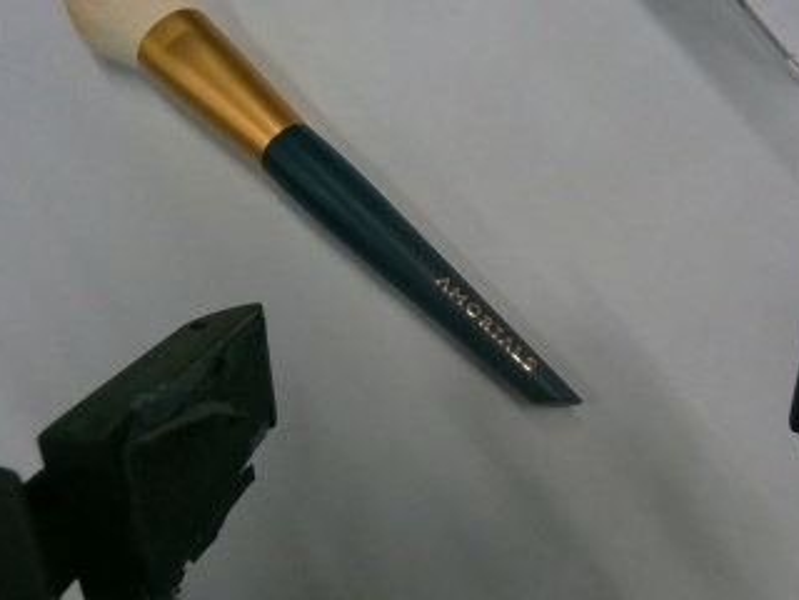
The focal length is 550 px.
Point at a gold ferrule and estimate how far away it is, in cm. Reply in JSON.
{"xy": [191, 56], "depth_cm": 14.0}
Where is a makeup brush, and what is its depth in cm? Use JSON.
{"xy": [158, 36], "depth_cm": 13.9}
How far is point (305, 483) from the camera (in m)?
0.14
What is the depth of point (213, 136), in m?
0.15
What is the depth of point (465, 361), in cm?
14.1
